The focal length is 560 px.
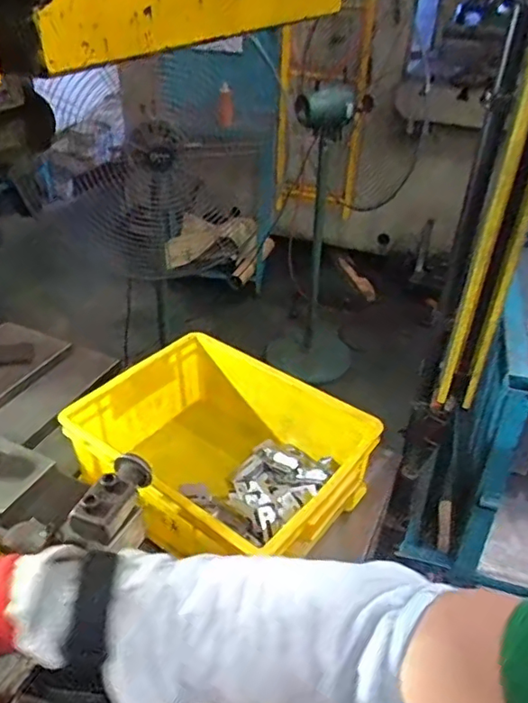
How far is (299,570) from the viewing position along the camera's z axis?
0.346 m

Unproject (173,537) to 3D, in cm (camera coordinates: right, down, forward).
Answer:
(-10.9, 22.5, 68.0)

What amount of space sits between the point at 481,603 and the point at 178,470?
610mm

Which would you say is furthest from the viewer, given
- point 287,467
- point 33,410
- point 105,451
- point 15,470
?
point 33,410

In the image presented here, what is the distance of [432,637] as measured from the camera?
0.286m

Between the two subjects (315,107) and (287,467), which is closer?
(287,467)

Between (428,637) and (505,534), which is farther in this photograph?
(505,534)

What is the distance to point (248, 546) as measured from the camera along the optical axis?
57.4 centimetres

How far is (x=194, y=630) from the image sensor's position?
1.038 ft

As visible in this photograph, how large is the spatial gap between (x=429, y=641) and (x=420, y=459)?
0.782 meters

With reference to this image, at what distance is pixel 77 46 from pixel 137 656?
309mm

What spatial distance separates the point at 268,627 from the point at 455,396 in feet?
2.128

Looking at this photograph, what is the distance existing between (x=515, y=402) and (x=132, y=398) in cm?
54.7

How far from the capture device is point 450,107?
8.542ft

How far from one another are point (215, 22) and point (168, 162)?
4.558ft

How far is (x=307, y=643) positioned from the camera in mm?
312

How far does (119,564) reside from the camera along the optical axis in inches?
13.33

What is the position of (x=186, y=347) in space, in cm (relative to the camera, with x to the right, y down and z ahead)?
(-12.1, -0.6, 88.4)

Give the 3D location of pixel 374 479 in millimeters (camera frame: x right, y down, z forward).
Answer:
(164, 190, 840)

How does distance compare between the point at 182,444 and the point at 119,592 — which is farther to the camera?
the point at 182,444

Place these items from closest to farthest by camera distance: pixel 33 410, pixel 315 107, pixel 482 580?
pixel 33 410
pixel 482 580
pixel 315 107

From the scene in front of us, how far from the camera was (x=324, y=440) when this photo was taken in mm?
799

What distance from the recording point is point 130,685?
32.0 centimetres
